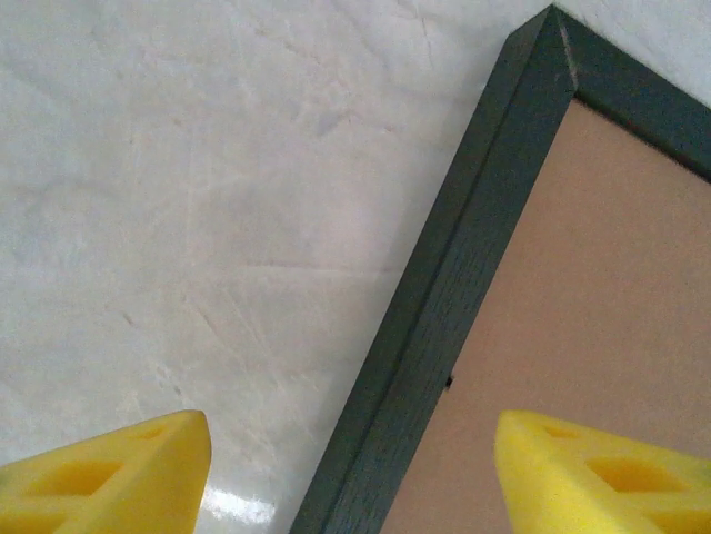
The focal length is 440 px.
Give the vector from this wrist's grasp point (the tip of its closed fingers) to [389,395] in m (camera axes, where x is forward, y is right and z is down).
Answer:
(0.041, 0.012, 0.004)

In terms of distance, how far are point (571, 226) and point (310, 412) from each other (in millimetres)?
116

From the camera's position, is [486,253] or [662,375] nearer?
[486,253]

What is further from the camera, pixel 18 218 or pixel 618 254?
pixel 618 254

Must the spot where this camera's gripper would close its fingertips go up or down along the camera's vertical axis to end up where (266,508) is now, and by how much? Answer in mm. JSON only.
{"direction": "down", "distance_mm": 49}

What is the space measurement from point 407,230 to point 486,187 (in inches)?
1.22

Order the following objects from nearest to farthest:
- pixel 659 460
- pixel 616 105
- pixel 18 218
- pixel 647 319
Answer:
1. pixel 659 460
2. pixel 18 218
3. pixel 616 105
4. pixel 647 319

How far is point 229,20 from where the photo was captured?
0.436 feet

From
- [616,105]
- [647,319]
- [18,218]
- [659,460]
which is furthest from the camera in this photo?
[647,319]

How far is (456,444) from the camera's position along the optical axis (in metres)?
0.161

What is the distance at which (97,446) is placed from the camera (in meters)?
0.073

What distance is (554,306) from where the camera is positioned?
0.163 metres

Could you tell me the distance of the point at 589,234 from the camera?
0.531 feet

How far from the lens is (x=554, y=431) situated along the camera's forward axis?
0.079 metres

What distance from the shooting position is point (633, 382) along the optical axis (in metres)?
0.178

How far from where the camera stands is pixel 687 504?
0.057m

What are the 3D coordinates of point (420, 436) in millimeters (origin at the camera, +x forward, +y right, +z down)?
(138, 23, 53)

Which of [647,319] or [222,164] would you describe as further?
[647,319]

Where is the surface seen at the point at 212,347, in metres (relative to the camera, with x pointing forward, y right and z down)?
(0.142, -0.045, 0.026)

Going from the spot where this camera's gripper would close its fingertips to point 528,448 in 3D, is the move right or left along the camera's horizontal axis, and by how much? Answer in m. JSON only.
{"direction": "right", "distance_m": 0.031}

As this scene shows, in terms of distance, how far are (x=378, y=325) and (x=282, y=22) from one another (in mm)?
103

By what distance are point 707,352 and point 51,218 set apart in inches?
9.97

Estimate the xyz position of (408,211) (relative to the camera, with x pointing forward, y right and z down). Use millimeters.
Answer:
(151, 21, -20)

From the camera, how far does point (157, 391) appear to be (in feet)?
0.459

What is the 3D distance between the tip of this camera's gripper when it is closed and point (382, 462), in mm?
51

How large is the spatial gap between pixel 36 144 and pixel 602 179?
18.7 centimetres

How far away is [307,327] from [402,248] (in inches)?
1.68
